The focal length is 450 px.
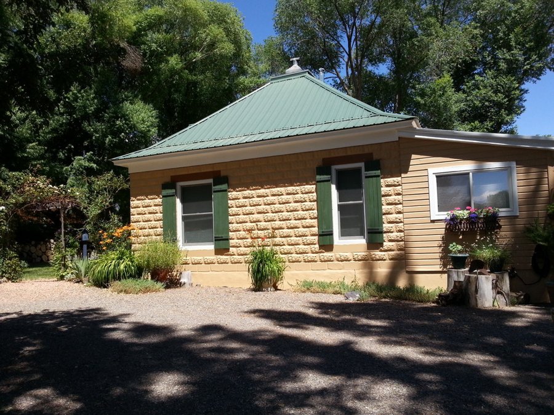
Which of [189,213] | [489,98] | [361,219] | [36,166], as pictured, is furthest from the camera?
[489,98]

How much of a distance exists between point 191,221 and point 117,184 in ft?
16.7

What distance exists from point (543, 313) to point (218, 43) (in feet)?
64.9

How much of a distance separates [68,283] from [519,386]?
34.1ft

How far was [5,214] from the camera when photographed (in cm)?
1226

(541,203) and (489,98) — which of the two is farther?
(489,98)

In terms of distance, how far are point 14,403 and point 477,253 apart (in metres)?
7.14

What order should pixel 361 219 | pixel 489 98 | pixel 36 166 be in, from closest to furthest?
pixel 361 219 → pixel 36 166 → pixel 489 98

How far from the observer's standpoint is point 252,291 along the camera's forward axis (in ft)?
31.5

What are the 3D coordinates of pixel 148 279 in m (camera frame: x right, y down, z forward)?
(-2.96, 1.65, 10.32)

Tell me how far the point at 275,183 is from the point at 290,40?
17.5m

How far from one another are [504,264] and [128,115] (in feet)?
47.8

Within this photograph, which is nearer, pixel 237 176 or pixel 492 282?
pixel 492 282

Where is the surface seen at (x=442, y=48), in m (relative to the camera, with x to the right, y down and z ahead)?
(7.77, -7.47, 21.09)

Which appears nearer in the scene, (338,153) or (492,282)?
(492,282)

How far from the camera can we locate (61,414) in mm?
3438

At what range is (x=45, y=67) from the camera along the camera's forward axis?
19.4 feet

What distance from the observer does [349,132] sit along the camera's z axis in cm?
930

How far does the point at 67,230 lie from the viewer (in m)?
15.0

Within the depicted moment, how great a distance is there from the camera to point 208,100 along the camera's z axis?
23.8 m

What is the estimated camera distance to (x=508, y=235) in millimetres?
8281

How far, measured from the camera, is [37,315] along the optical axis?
289 inches

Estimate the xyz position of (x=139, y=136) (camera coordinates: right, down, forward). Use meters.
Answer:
(-5.63, -2.92, 18.44)
